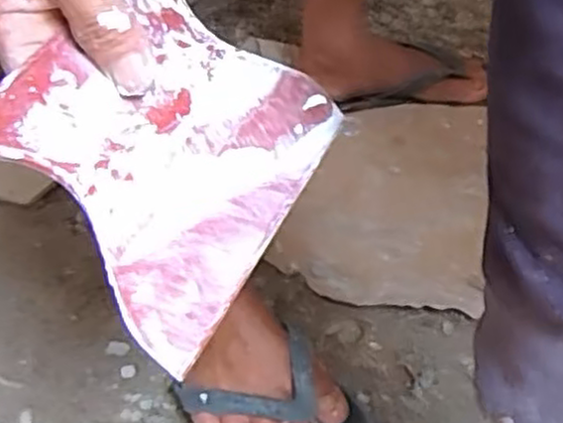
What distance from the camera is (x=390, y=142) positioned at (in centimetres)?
79.7

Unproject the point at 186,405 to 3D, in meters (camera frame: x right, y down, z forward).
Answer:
(-0.077, 0.159, 0.607)

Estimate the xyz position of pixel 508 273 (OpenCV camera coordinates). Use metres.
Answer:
(0.088, 0.024, 0.280)

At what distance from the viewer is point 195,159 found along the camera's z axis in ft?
1.10

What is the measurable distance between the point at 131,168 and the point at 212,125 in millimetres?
49

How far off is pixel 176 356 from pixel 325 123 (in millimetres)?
152

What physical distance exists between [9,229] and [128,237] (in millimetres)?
618

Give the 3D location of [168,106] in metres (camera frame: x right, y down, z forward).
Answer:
(-0.051, -0.048, 0.334)

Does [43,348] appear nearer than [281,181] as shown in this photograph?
No

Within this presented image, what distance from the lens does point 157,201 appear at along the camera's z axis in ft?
1.04

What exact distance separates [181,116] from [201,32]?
0.05 meters

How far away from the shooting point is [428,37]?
1.02m

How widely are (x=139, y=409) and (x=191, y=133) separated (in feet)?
1.28

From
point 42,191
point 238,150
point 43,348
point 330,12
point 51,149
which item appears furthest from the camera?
point 42,191

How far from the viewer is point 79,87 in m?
0.31

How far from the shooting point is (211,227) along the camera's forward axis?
331 millimetres

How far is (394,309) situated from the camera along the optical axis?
0.70 m

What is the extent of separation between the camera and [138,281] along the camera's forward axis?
30.2cm

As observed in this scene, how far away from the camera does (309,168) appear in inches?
14.99

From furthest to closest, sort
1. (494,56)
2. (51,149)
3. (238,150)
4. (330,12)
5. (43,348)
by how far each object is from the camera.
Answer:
(330,12)
(43,348)
(238,150)
(51,149)
(494,56)

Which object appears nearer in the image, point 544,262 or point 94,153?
point 544,262

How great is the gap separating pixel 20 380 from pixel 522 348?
0.54 m

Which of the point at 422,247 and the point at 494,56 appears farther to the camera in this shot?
the point at 422,247
